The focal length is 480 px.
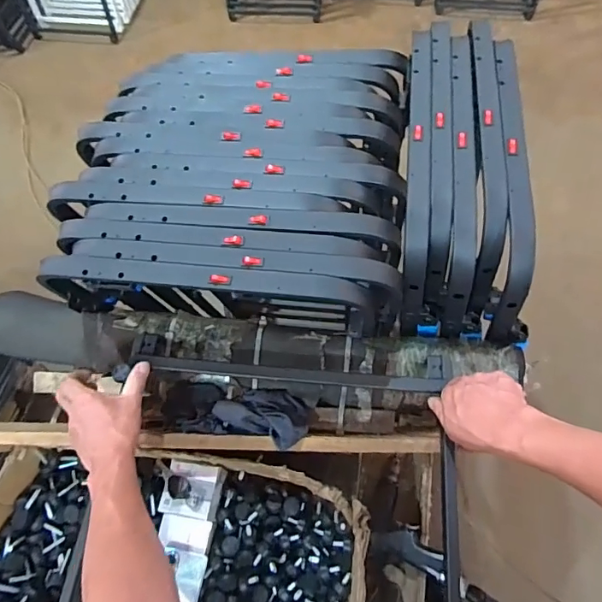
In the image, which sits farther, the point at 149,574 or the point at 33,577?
the point at 33,577

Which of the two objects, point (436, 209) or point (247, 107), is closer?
point (436, 209)

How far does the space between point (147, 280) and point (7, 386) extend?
110.6 cm

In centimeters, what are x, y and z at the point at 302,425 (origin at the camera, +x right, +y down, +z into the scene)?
(0.2, 19.2, 73.7)

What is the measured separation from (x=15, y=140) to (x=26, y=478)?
1.890 m

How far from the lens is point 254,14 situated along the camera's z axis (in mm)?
2558

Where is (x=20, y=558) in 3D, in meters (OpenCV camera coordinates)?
(-0.444, 0.408, 0.756)

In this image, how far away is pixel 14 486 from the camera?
77.4 cm

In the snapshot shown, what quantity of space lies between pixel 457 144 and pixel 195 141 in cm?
39.3

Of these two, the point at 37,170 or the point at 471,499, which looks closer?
the point at 471,499

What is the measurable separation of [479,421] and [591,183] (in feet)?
5.478

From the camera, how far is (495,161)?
66.5 centimetres

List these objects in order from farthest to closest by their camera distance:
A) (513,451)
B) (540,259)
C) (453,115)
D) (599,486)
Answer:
(540,259), (453,115), (513,451), (599,486)

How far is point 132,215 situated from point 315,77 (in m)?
0.382

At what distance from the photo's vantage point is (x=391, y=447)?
70.6 centimetres

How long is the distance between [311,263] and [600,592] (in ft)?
3.947

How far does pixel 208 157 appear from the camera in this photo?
2.373 feet

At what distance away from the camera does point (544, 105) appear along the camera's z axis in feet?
6.464

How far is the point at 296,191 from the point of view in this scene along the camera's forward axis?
68.4cm

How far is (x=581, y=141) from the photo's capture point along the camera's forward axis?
1862mm

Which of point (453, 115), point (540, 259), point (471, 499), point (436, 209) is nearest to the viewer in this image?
point (436, 209)

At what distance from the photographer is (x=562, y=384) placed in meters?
1.752

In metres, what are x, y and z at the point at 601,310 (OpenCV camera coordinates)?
(1.087, 0.036, 1.730)
